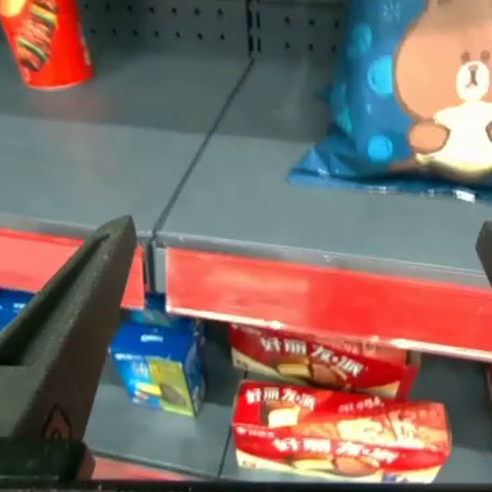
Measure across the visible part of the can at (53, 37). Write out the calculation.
Physical size ~ 6.1 cm
Endpoints: (11, 48), (81, 30)
Size in pixels = sqrt((81 - 11)**2 + (48 - 30)**2) = 72 px
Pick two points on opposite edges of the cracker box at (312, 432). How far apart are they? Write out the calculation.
Physical size ~ 23.4 cm
Endpoints: (232, 422), (450, 449)
Size in pixels = sqrt((450 - 232)**2 + (449 - 422)**2) = 220 px
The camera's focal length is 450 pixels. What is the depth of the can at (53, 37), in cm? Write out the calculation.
Depth = focal length * physical size / size in pixels = 450 * 6.1 / 72 = 38.1 cm
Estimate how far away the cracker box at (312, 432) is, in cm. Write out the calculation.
Depth = focal length * physical size / size in pixels = 450 * 23.4 / 220 = 47.9 cm
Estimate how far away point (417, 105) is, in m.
0.26
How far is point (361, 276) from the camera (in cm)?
25.1
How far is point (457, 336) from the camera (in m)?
0.25
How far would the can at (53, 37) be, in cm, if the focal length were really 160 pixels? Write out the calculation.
Depth = focal length * physical size / size in pixels = 160 * 6.1 / 72 = 13.6 cm
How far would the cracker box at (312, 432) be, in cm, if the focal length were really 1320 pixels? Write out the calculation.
Depth = focal length * physical size / size in pixels = 1320 * 23.4 / 220 = 140.4 cm
